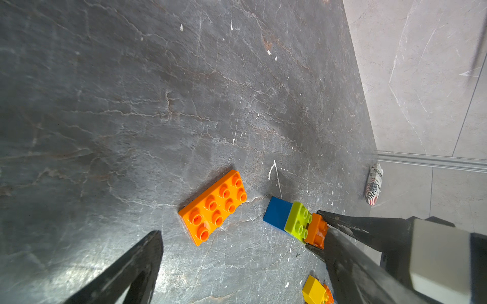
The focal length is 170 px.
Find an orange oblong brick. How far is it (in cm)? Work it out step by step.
Pixel: (203, 215)
Opposite edges: (187, 230), (243, 186)
Apparent size = √((243 - 187)² + (230 - 186)²) = 71 px
Actual size ≈ 6.2 cm
Distance from the camera = focal length · actual size / apparent size = 170 · 6.2 / 71 = 14.8 cm
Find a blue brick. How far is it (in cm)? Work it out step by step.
Pixel: (278, 211)
Opposite edges: (273, 225), (282, 200)
Apparent size = √((282 - 273)² + (225 - 200)²) = 27 px
Actual size ≈ 3.1 cm
Distance from the camera = focal length · actual size / apparent size = 170 · 3.1 / 27 = 19.5 cm
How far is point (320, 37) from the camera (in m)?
0.29
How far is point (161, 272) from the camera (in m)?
0.13
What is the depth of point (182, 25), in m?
0.13
